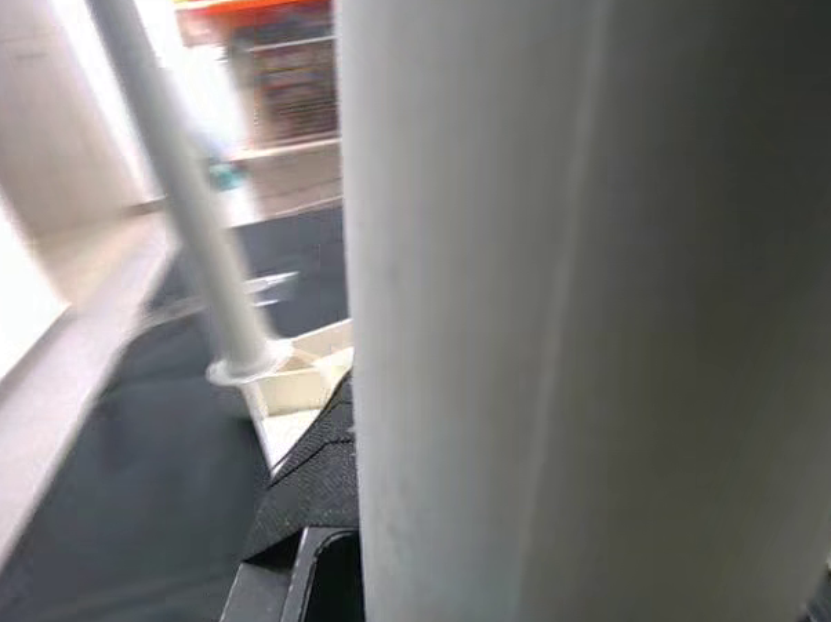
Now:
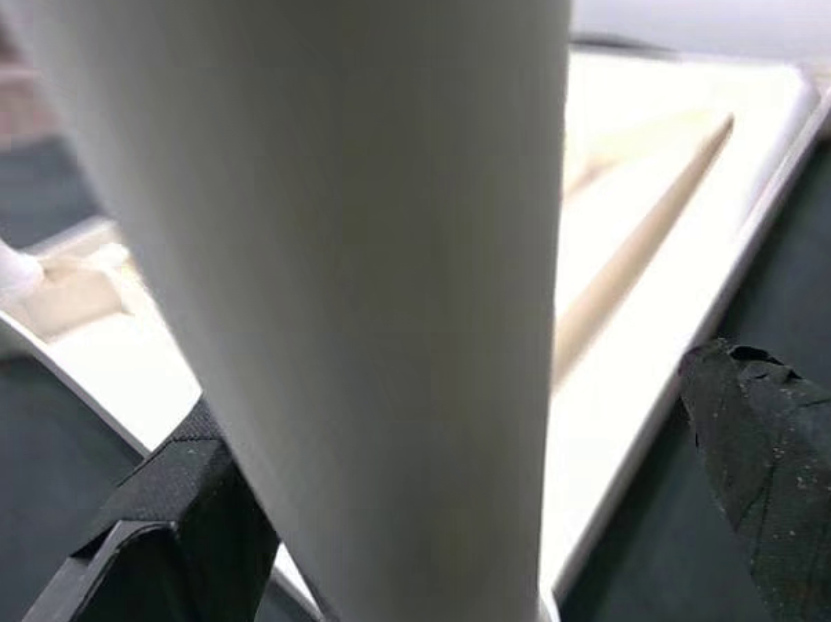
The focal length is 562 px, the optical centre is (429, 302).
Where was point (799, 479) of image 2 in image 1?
out of view
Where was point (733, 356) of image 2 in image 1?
out of view
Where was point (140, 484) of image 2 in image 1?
on the gripper
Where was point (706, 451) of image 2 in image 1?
out of view
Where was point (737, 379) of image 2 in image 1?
out of view
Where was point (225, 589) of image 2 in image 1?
on the gripper
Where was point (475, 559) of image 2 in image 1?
out of view
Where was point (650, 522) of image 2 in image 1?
out of view
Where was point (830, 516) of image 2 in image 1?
out of view
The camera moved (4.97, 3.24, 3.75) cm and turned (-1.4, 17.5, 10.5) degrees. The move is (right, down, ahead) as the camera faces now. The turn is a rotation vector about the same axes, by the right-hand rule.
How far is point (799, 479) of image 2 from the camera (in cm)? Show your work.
Same point in image 1: out of view, so can't triangulate
Depth ≈ 6.8 cm
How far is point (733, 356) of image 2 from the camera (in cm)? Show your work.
Same point in image 1: out of view, so can't triangulate
Depth ≈ 8.8 cm
